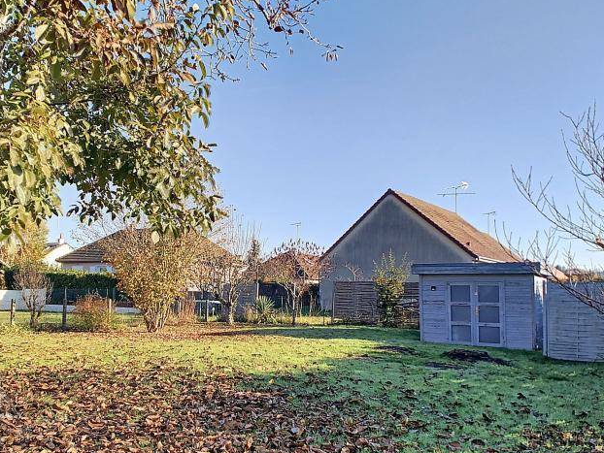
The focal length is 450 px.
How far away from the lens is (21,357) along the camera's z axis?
30.0ft

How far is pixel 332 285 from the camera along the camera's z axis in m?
27.3

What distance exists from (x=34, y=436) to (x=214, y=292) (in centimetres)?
1995

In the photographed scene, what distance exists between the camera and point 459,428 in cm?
602

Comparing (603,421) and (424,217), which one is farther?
(424,217)

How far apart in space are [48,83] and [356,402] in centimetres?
606

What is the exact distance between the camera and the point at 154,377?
25.5 ft

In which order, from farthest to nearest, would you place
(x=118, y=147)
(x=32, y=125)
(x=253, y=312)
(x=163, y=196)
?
(x=253, y=312) → (x=118, y=147) → (x=163, y=196) → (x=32, y=125)

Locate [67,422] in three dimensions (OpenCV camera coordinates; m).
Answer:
(-2.98, 2.50, 5.06)

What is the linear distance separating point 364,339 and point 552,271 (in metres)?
10.9

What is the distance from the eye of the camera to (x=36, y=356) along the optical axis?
942 cm

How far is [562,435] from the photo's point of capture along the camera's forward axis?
6046 mm

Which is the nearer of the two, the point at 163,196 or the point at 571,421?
the point at 163,196

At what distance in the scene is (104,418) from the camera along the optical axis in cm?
531

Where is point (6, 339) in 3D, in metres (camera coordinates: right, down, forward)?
(-9.03, 3.43, 12.12)

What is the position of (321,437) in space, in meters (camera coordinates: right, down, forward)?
(0.22, 2.58, 5.24)

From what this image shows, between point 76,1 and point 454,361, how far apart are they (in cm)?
1174

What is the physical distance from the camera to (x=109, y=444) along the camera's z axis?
448 cm

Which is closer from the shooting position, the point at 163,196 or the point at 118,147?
the point at 163,196

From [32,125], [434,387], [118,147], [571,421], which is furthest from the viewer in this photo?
[434,387]

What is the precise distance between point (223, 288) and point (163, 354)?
12.9 metres

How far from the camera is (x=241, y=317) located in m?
23.8

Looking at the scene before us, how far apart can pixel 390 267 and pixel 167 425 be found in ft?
64.8
